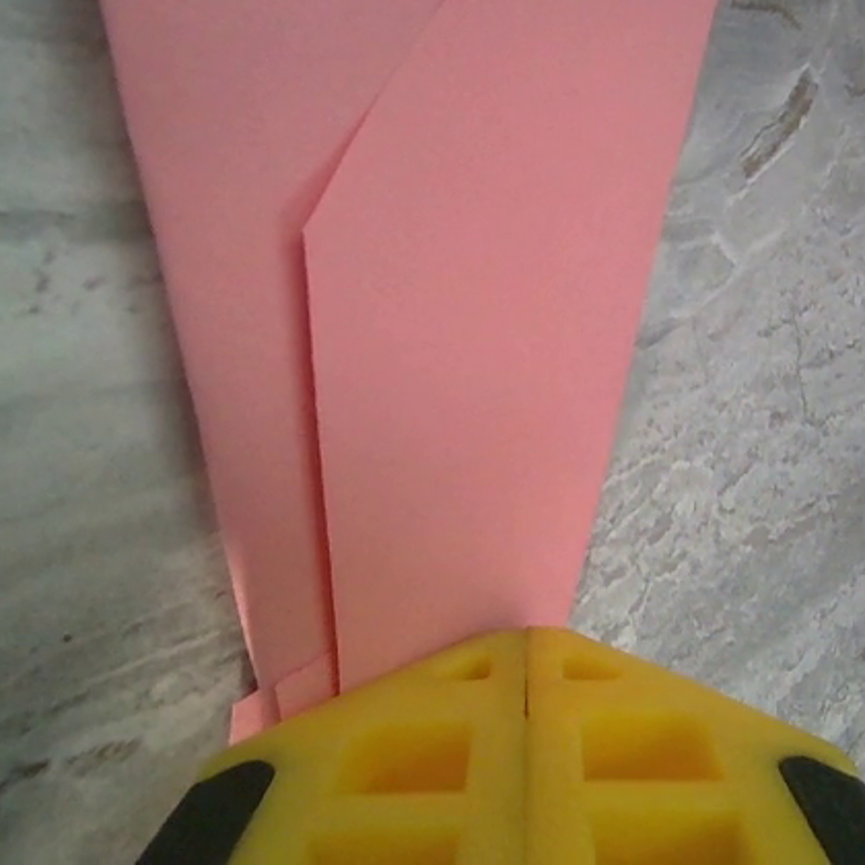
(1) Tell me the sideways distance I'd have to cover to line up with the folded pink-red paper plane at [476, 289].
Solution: left 0.4 cm
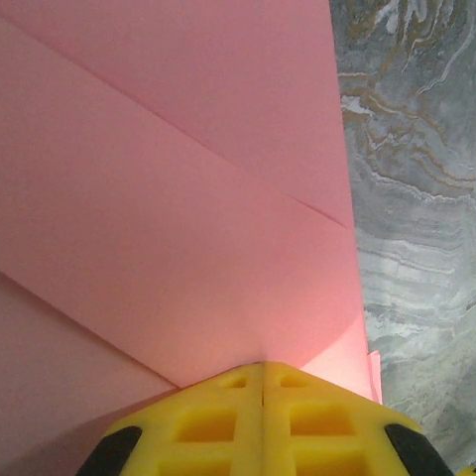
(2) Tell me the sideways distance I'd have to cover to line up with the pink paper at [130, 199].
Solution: left 2.2 cm
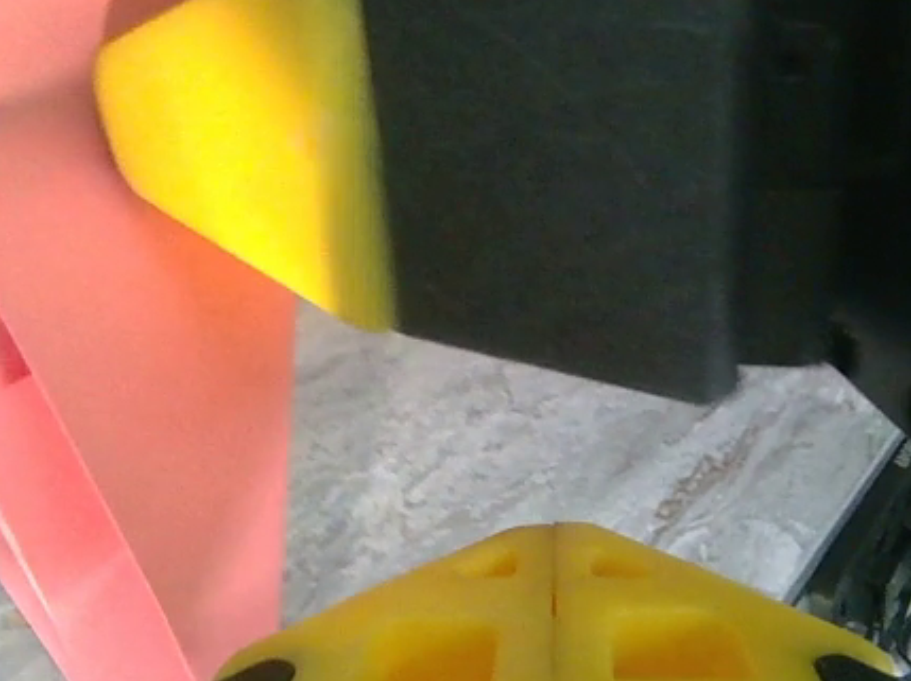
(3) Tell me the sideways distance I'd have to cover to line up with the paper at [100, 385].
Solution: left 5.2 cm
